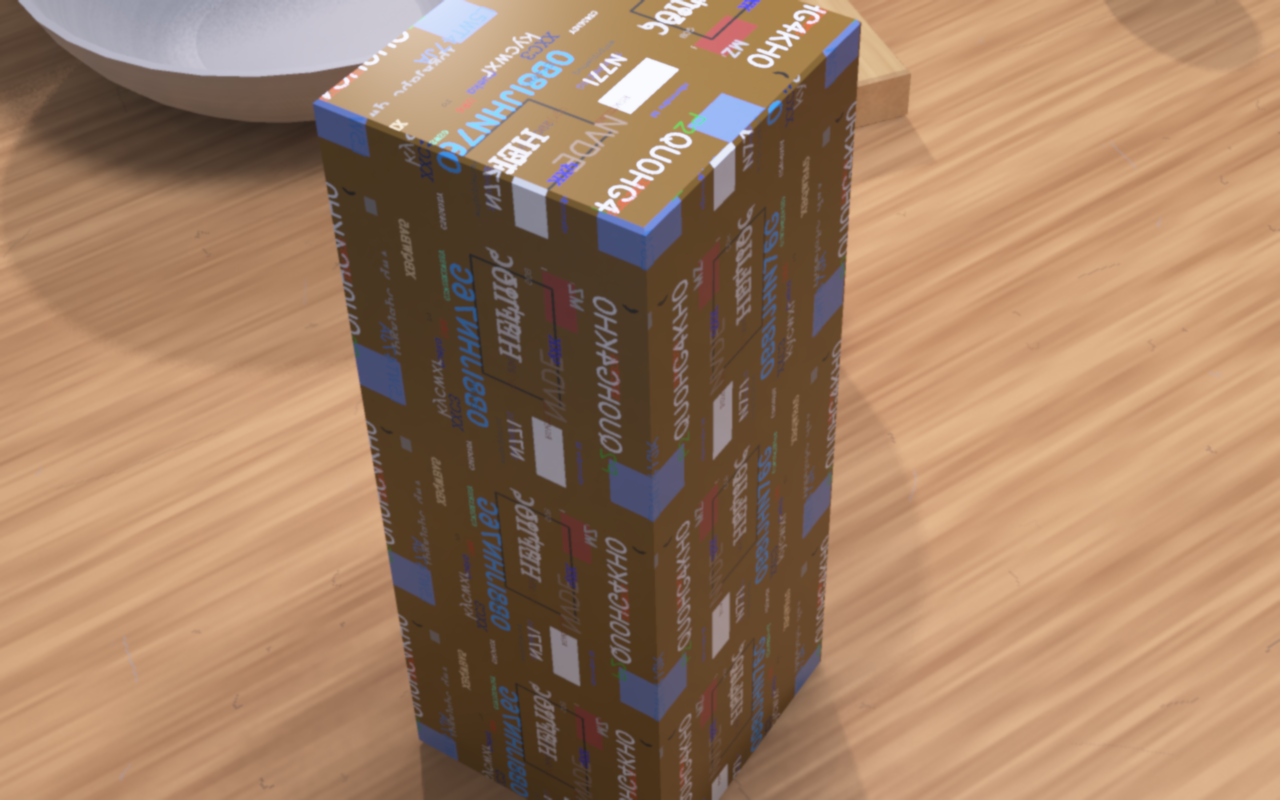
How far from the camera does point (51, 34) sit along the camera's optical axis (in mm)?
606

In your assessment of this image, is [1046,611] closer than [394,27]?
Yes

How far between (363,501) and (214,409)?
0.188ft

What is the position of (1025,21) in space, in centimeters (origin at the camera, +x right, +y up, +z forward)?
(13.1, 12.9, 67.8)

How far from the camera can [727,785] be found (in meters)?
0.456

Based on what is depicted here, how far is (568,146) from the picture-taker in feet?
1.082

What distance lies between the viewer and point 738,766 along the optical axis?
18.00 inches

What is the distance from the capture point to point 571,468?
36.4 cm

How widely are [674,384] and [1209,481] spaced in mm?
229

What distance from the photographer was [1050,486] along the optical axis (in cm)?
52.3

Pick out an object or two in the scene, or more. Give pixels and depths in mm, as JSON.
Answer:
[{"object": "box", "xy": [601, 371], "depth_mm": 342}]

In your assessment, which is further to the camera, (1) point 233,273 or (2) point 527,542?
(1) point 233,273

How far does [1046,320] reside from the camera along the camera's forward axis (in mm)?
569

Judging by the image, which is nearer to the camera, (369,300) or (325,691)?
(369,300)

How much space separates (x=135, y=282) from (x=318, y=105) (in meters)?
0.267

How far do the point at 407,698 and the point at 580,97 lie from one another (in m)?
0.190

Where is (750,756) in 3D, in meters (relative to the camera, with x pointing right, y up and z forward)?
(0.026, -0.083, 0.463)

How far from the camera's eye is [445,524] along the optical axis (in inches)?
15.81
